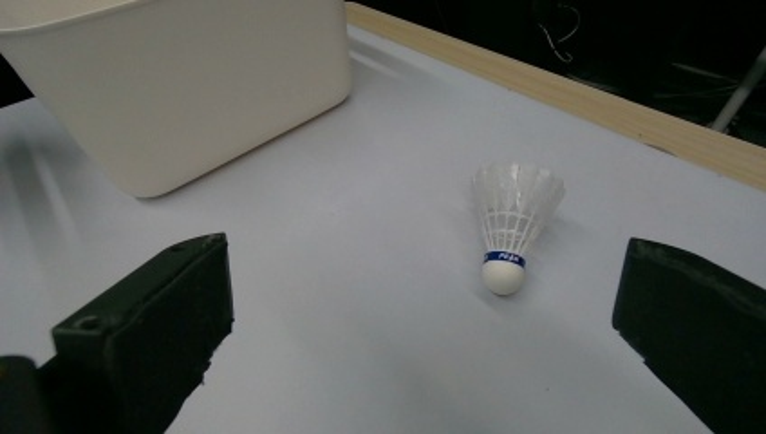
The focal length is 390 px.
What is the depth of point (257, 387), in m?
0.22
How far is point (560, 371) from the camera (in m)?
0.21
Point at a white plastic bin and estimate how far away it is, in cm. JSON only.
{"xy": [181, 73], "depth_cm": 28.1}
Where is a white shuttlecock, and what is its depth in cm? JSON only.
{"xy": [512, 225], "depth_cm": 24.6}
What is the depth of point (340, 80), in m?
0.39
